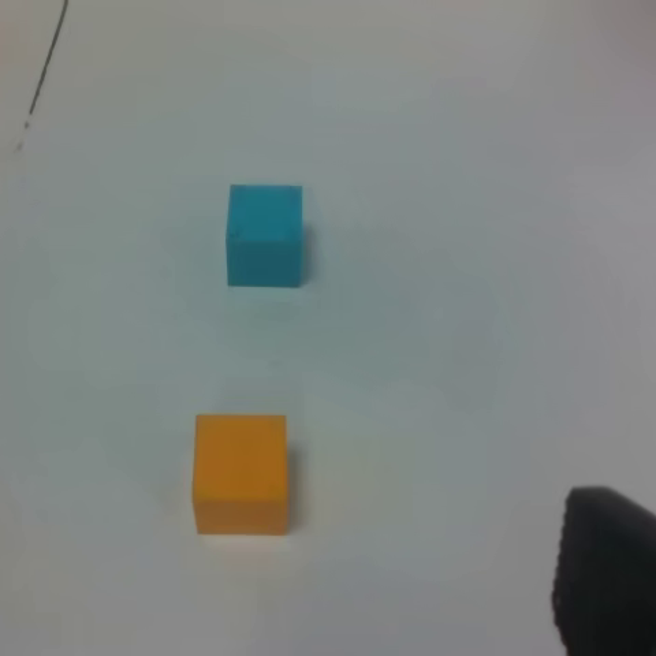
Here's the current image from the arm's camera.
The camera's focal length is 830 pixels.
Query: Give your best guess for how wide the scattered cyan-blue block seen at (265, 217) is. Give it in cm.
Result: Approximately 3.5 cm
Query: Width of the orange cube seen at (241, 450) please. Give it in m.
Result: Approximately 0.036 m
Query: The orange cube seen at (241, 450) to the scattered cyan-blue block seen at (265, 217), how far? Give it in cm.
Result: Approximately 12.2 cm
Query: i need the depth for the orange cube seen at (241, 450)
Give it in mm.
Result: Approximately 324 mm
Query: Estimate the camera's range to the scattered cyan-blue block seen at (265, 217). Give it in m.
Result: Approximately 0.393 m
